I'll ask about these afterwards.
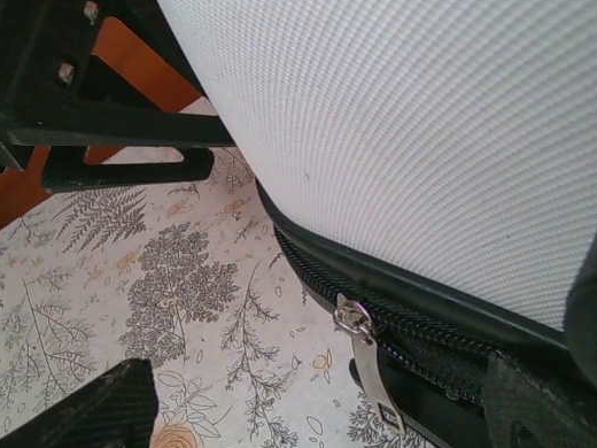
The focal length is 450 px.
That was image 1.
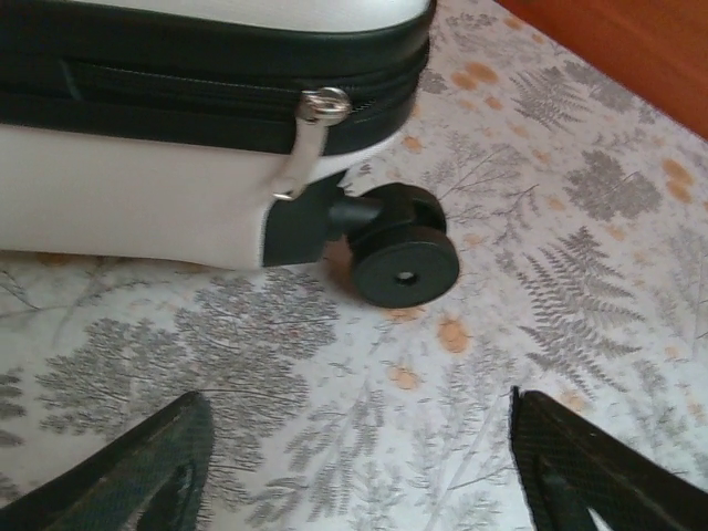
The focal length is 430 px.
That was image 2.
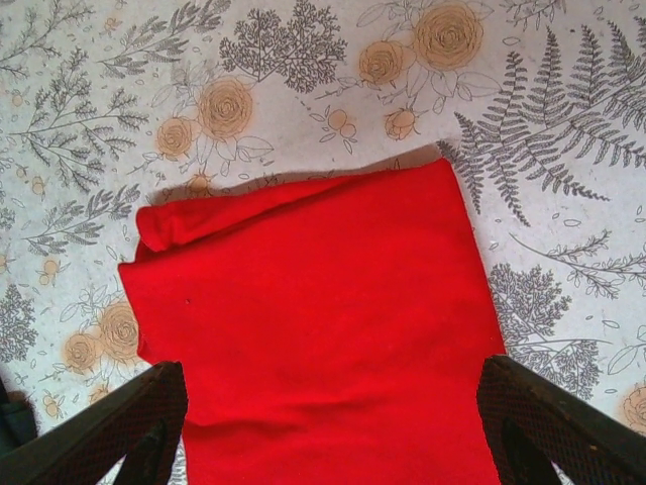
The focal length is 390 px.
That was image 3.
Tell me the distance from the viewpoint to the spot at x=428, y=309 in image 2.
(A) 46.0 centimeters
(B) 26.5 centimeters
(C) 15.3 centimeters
B
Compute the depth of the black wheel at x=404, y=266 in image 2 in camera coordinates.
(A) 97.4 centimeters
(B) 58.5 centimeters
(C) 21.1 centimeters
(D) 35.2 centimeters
C
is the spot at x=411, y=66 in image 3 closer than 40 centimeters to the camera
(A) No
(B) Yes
B
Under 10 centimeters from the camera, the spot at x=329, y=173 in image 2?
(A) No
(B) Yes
A
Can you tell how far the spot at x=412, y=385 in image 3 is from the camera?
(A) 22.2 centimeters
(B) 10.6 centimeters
A
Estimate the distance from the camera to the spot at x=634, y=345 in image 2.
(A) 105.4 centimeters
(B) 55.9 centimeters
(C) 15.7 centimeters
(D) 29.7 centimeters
D
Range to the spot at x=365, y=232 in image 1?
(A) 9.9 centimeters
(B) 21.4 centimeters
A
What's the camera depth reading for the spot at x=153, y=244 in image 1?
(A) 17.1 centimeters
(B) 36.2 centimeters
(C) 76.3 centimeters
B
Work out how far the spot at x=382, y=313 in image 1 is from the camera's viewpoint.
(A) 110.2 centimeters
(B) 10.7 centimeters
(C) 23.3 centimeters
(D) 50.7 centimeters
B
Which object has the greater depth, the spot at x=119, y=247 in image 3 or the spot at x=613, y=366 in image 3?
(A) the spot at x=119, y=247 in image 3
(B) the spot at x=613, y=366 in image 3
A
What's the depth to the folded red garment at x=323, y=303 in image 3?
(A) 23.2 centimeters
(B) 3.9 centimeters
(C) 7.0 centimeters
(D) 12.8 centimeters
A
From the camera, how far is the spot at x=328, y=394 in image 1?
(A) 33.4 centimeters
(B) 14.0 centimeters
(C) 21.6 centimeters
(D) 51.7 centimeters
C
